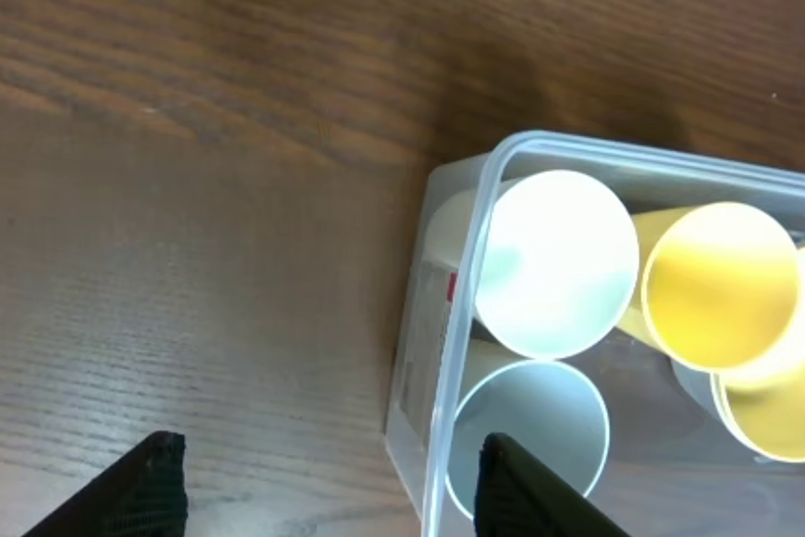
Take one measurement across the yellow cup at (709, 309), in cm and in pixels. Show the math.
True span ≈ 7.3 cm
Endpoints: (701, 370), (724, 204)
Span in pixels = √((724 - 701)² + (370 - 204)²) = 168 px
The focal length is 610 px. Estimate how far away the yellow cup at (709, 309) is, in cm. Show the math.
Depth = focal length · true span / span in pixels = 610 · 7.3 / 168 = 26.5 cm
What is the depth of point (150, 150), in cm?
29.9
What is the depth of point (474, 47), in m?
0.32
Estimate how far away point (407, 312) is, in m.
0.32
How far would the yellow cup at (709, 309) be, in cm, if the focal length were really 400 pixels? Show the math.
Depth = focal length · true span / span in pixels = 400 · 7.3 / 168 = 17.4 cm
